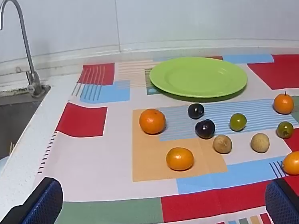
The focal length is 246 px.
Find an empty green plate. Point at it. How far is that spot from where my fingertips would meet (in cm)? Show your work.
Where the fingertips would meet: pixel (162, 173), depth: about 13.1 cm
Empty green plate: pixel (197, 78), depth: about 56.1 cm
Ahead = object depth - fingertip depth = 56.1 - 13.1 = 43.0 cm
Right of the fingertips: about 7.9 cm
Down from the fingertips: about -10.8 cm
Straight-line distance = sqrt(ahead^2 + right^2 + down^2) = sqrt(43.0^2 + 7.9^2 + (-10.8)^2) = 45.0 cm
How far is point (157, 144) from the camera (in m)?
0.371
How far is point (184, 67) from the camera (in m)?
0.609
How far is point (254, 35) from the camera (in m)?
0.653
